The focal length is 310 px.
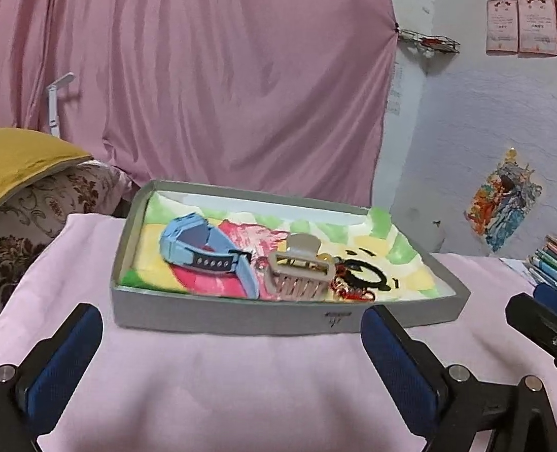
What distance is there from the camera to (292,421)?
0.163m

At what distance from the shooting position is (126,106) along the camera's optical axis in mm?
1166

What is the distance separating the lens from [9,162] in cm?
41.9

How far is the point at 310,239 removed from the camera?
294 mm

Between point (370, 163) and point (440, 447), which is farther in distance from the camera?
point (370, 163)

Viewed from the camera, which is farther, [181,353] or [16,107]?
[16,107]

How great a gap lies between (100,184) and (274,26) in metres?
0.954

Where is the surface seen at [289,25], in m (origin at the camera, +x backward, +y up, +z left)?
(-1.144, 0.860, -0.077)

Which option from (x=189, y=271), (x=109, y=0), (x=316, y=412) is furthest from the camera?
(x=109, y=0)

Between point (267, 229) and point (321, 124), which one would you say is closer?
point (267, 229)

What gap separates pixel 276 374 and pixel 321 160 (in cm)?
132.8

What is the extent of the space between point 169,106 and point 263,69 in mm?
440

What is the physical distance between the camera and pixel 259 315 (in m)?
0.210

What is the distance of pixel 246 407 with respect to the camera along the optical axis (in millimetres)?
166

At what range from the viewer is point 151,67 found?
3.683 ft

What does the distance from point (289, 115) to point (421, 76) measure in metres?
0.798

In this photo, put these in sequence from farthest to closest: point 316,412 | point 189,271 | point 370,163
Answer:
1. point 370,163
2. point 189,271
3. point 316,412

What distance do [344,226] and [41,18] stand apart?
57.70 inches

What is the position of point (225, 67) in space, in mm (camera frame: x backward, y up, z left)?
(-1185, 673, 204)

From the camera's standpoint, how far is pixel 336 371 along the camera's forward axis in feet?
0.691

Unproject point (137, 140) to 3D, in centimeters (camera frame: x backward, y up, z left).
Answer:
(-124.2, 38.3, 61.5)

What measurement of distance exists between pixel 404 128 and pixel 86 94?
61.95 inches

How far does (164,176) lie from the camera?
1.335m
